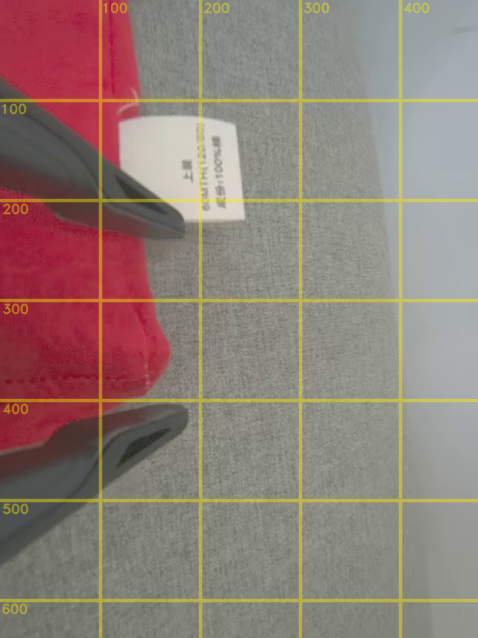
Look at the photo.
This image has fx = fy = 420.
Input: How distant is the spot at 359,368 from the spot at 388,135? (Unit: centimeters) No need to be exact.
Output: Approx. 26cm
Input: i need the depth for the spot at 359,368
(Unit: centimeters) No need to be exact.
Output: Approx. 18cm
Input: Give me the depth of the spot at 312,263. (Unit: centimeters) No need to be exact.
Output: Approx. 16cm
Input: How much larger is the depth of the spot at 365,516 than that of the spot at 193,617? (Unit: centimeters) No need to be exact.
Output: Approx. 6cm
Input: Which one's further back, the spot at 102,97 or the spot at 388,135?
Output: The spot at 388,135
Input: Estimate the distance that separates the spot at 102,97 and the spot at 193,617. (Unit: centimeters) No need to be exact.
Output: Approx. 15cm
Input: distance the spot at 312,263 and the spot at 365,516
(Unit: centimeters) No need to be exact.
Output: Approx. 10cm
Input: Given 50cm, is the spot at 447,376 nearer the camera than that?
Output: Yes
